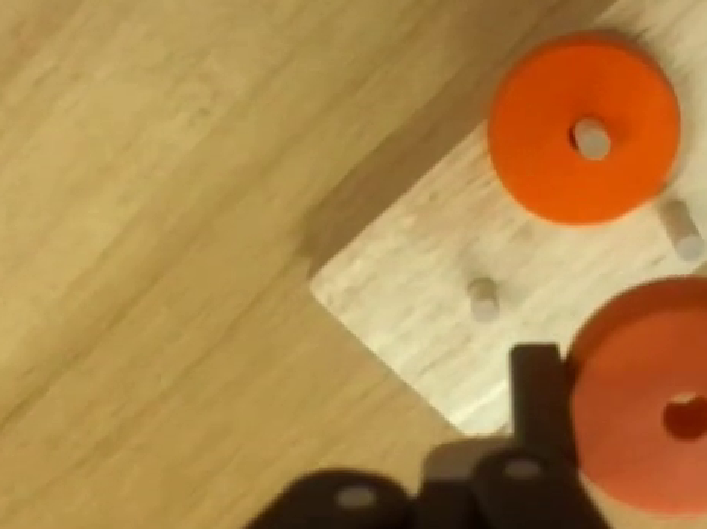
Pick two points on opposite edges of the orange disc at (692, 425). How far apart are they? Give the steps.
Actual size ≈ 3.5 cm
Endpoints: (684, 277), (698, 514)
Apparent size = √((698 − 684)² + (514 − 277)²) = 237 px
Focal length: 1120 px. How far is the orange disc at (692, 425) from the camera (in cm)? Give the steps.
Distance from the camera = focal length × actual size ÷ apparent size = 1120 × 3.5 ÷ 237 = 16.5 cm
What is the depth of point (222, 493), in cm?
26.8
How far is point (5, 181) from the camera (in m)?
0.237
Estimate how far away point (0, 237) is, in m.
0.242
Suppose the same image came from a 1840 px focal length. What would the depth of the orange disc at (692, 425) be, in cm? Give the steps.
Distance from the camera = focal length × actual size ÷ apparent size = 1840 × 3.5 ÷ 237 = 27.2 cm
